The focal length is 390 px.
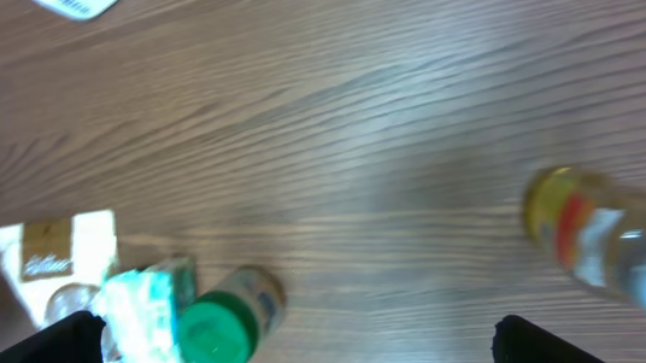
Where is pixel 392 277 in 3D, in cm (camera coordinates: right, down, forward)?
(6.1, 8.6, 34.8)

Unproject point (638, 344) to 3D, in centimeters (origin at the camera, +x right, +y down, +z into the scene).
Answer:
(24.2, 12.5, 30.5)

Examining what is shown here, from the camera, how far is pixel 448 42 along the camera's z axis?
1.026ft

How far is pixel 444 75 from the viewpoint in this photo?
1.038ft

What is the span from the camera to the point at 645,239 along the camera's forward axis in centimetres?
18.3

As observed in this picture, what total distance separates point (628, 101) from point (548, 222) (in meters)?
0.115

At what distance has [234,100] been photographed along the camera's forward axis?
0.365 m

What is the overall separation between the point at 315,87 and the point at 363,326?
221 millimetres

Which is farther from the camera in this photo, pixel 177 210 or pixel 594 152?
pixel 177 210

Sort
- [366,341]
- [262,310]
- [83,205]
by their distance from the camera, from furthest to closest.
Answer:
[83,205], [366,341], [262,310]

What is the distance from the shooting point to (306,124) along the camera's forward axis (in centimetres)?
35.0

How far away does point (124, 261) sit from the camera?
42.1 cm

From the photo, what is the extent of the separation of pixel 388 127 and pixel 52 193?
0.387 metres

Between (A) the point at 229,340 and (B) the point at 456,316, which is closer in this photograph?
(A) the point at 229,340

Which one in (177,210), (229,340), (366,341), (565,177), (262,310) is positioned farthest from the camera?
(177,210)

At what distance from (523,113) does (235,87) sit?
24.5cm

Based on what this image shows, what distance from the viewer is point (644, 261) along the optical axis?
0.178 meters

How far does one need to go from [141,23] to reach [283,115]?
0.174 m

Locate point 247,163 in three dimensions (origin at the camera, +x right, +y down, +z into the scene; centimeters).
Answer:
(-7.2, -1.7, 36.9)

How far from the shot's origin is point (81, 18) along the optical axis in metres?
0.396

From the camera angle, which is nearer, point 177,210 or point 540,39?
point 540,39

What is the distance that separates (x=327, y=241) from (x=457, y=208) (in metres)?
0.117

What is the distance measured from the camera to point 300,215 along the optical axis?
36.2 cm
